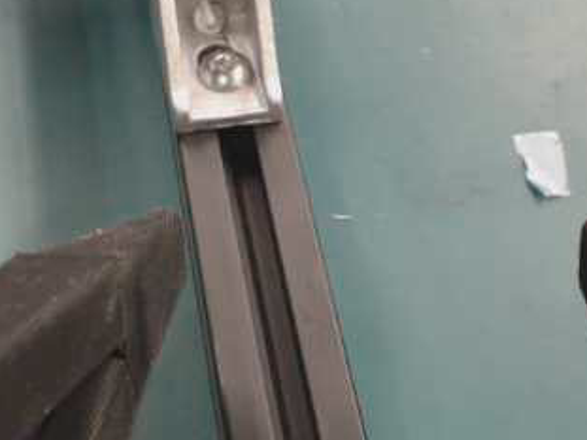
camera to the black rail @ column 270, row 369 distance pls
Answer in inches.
7in

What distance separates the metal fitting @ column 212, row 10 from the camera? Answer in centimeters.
21cm

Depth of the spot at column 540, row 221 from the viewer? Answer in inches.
10in

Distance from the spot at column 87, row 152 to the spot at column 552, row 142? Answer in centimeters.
10cm

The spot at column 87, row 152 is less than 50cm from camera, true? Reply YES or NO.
YES

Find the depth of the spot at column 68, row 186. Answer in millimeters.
242mm

